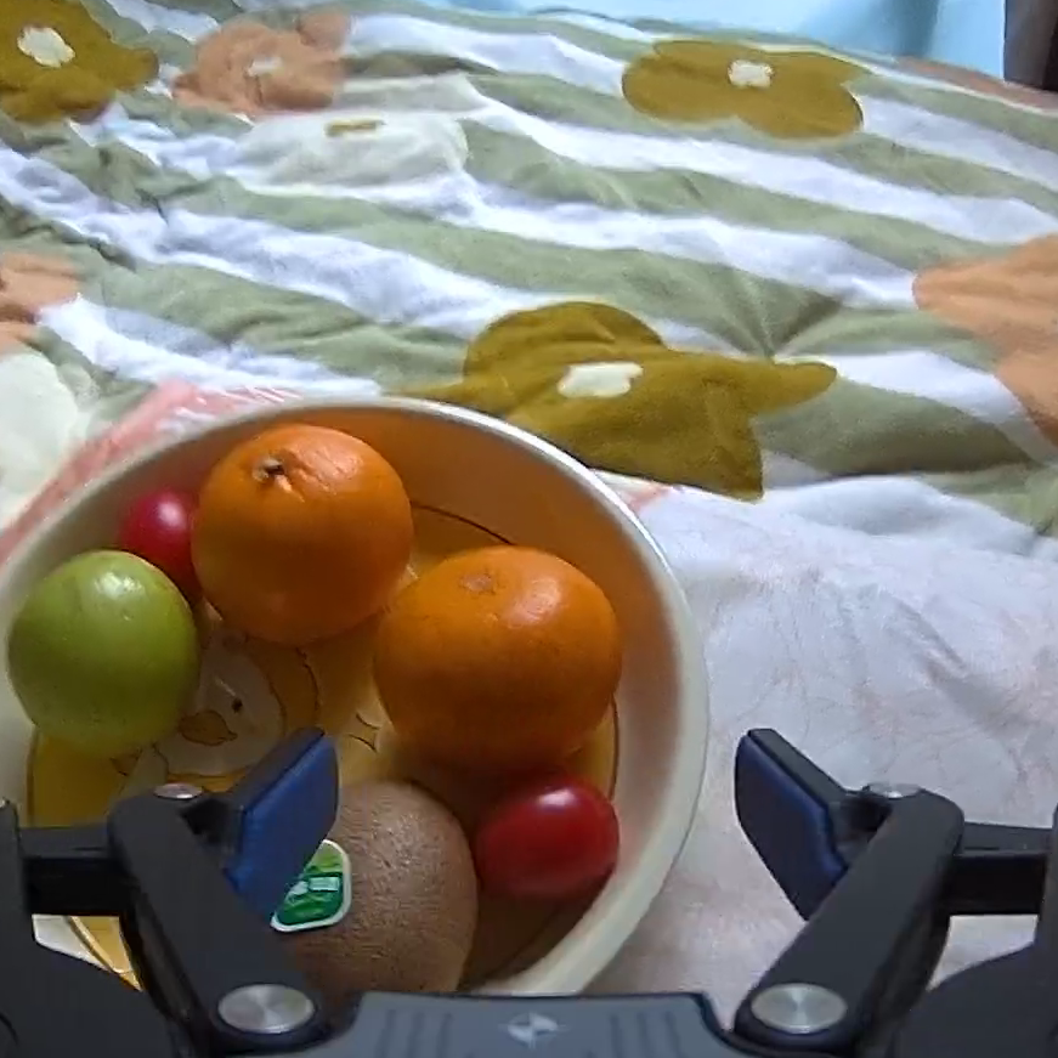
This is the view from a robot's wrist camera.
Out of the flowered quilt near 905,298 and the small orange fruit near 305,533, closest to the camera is the small orange fruit.
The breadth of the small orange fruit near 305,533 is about 2.2 inches.
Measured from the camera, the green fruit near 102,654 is 7.9 inches away.
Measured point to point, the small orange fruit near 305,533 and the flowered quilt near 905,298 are 23.6 inches apart.
